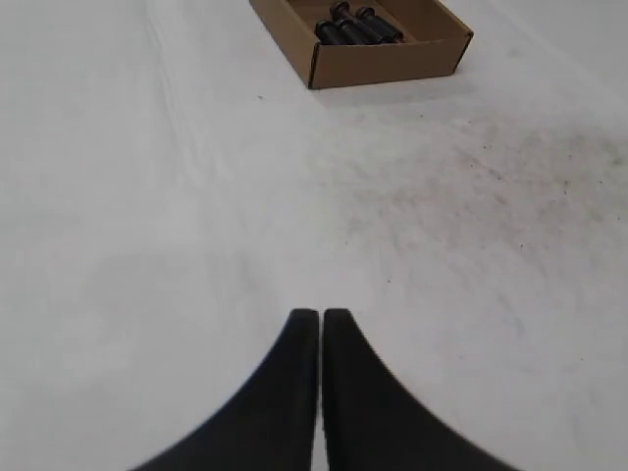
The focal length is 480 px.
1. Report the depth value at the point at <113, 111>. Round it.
32 cm.
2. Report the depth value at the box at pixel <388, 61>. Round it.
40 cm.
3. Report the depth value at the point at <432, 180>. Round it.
34 cm.
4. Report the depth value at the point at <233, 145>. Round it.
32 cm.
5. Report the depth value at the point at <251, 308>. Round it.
24 cm.
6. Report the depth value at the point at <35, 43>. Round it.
36 cm.
